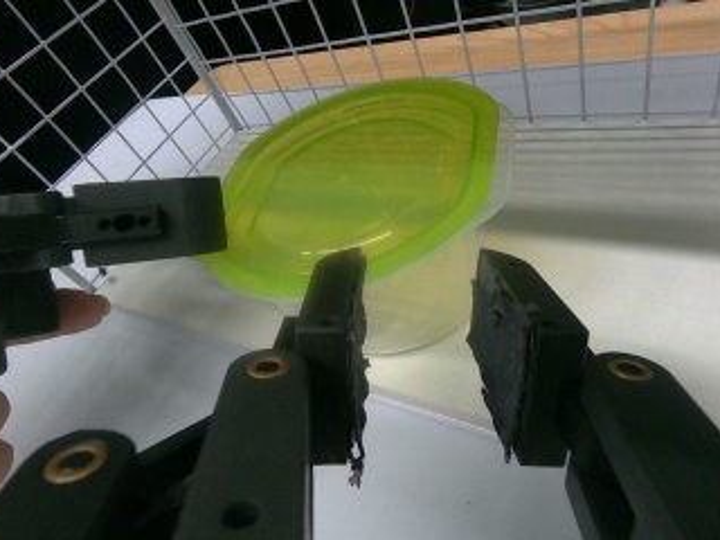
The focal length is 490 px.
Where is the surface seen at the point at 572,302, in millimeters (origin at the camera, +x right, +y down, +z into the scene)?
(74, 11, 169)

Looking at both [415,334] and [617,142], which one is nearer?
[415,334]

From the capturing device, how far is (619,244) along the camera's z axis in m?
0.18

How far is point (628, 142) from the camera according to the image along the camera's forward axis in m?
0.21

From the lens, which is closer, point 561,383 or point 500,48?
point 561,383

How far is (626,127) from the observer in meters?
0.21

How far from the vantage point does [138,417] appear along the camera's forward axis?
0.23 metres

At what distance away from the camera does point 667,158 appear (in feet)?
0.64

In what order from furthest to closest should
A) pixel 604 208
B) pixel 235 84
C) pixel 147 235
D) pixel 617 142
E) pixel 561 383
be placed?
1. pixel 235 84
2. pixel 617 142
3. pixel 604 208
4. pixel 147 235
5. pixel 561 383

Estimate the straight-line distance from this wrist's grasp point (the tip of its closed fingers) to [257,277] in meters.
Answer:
0.05

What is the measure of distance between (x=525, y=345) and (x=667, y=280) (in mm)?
113

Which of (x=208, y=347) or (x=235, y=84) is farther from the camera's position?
(x=235, y=84)

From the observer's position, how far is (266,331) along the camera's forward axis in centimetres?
21.5

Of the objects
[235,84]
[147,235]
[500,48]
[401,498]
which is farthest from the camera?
[235,84]

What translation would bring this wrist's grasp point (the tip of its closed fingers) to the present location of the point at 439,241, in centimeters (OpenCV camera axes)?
(0.7, -1.3, 0.0)

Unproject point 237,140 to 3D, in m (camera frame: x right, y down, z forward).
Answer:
(-0.086, -0.091, 0.345)

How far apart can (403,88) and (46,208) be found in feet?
0.41

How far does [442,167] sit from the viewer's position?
15.2 cm

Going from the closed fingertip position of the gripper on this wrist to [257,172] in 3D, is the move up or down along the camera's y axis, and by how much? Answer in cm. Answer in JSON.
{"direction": "up", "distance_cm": 4.3}

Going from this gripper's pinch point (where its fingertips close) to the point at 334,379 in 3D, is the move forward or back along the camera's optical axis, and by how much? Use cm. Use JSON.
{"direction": "back", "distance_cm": 3.7}

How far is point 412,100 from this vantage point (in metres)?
0.18

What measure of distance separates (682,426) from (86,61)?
853 mm

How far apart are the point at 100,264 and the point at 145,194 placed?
24mm

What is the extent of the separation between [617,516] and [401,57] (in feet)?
1.21

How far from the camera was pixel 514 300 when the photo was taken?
86mm

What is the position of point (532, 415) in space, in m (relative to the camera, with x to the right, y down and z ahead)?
(0.028, 0.024, 0.080)

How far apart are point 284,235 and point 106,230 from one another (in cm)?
5.1
